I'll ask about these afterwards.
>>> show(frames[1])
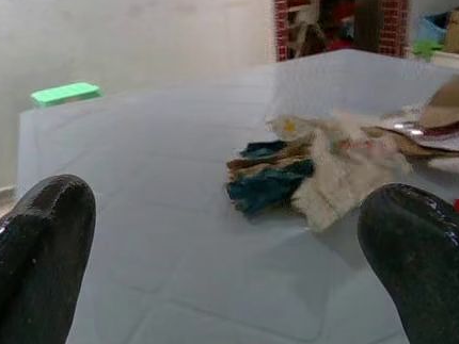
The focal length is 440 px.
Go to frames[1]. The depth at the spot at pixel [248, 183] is 380 millimetres.
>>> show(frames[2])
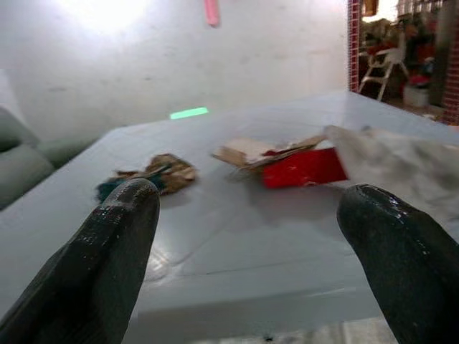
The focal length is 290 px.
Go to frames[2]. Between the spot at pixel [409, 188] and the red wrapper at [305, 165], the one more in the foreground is the spot at pixel [409, 188].
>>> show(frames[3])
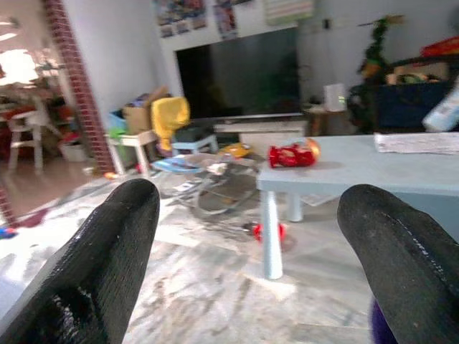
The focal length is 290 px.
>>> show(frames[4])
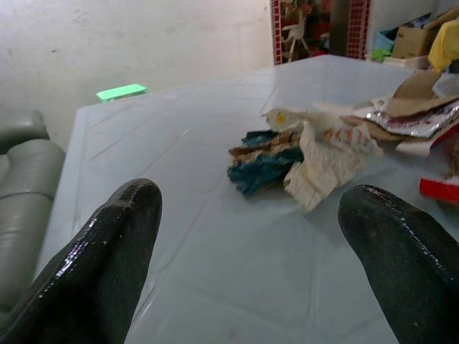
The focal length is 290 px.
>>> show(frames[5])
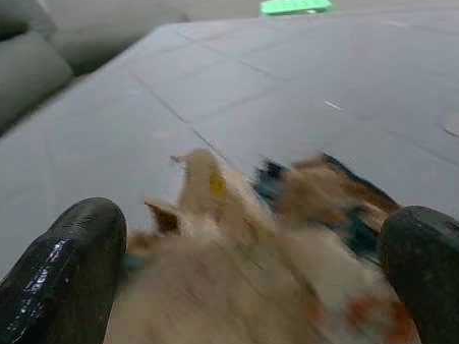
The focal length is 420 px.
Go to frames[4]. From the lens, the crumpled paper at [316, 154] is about 265 millimetres away.
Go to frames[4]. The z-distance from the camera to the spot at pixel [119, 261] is 68 millimetres.
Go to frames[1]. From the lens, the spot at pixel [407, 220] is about 88 millimetres away.
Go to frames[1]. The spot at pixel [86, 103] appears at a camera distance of 819 millimetres.
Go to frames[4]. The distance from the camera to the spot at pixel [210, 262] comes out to 218 millimetres.
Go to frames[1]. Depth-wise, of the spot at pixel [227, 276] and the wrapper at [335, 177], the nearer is the spot at pixel [227, 276].
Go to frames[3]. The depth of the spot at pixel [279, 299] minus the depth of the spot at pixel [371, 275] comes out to 1006 millimetres.
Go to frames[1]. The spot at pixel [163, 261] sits 306 millimetres from the camera.
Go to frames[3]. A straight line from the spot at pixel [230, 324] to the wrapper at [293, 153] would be 651 millimetres long.
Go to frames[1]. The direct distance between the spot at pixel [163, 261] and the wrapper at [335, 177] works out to 152 millimetres.
